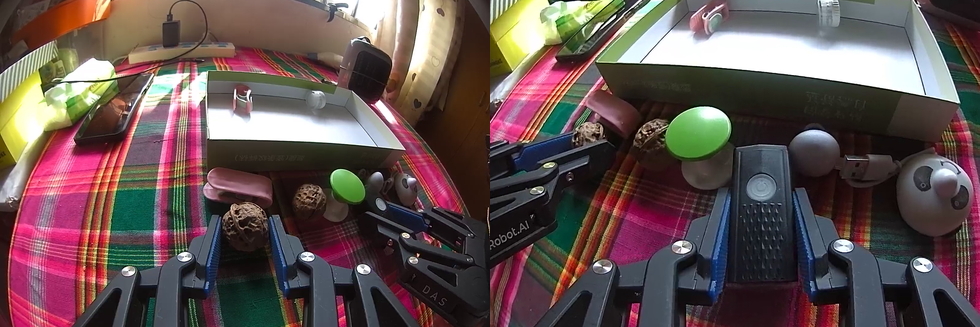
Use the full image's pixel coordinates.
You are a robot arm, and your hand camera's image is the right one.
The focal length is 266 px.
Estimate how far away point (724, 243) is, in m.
0.09
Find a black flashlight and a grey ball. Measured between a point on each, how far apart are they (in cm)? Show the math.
Black flashlight: at (761, 211), depth ≈ 10.6 cm
Grey ball: at (813, 154), depth ≈ 12.3 cm
Gap in the image plane ≈ 3.3 cm
Depth gap = 12.3 − 10.6 = 1.7 cm
Distance = √(gap in the image plane² + depth gap²) = √(3.3² + 1.7²) = 3.7 cm
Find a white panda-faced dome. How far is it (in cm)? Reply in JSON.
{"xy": [933, 195], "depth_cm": 10.2}
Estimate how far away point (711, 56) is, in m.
0.21
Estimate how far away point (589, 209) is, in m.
0.13
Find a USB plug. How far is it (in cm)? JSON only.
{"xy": [859, 168], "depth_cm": 12.1}
